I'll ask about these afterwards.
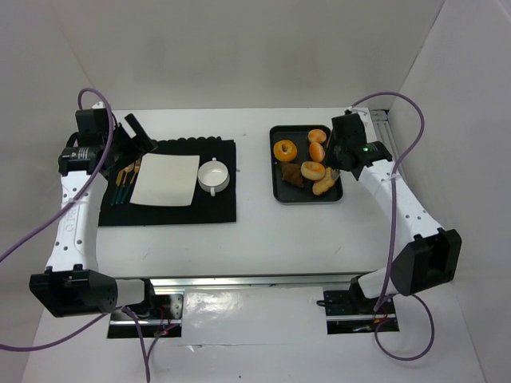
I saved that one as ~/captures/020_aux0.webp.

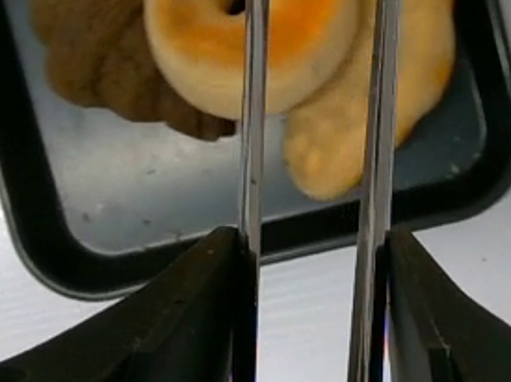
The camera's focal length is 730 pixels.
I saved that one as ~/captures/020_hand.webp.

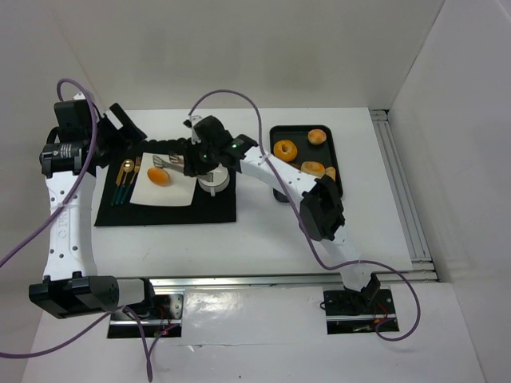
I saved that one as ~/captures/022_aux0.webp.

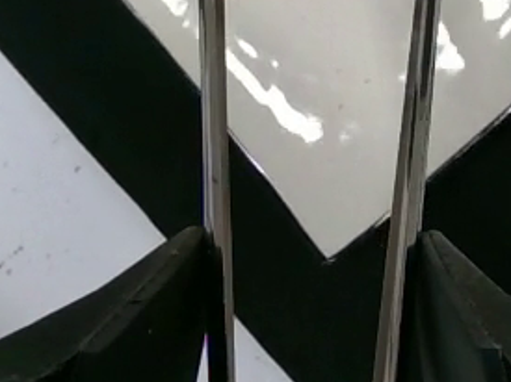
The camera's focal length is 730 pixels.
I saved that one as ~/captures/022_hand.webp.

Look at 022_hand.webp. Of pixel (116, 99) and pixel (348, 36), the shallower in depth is pixel (348, 36).
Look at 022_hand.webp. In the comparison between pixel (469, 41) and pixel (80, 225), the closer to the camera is pixel (469, 41).
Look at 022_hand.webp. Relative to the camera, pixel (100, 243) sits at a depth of 36.1 cm.
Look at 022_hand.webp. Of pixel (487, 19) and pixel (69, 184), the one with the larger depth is pixel (69, 184).
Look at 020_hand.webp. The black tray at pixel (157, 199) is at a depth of 36.0 cm.
